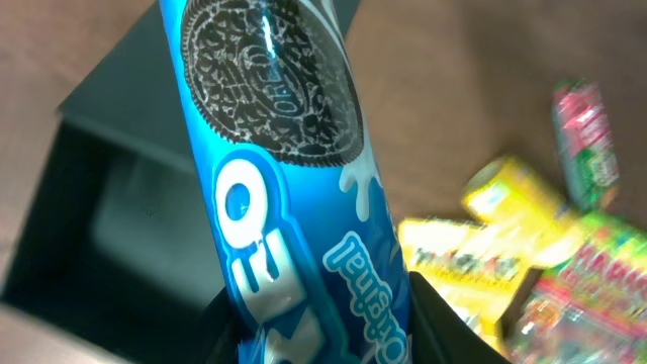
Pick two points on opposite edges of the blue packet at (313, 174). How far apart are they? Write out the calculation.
True size ~ 3.9 cm
Edge pixels: (205, 199), (373, 161)
Size in the image = sqrt((373 - 205)**2 + (199 - 161)**2) = 172 px
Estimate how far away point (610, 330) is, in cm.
29.9
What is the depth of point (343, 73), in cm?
7.5
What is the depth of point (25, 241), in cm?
29.7
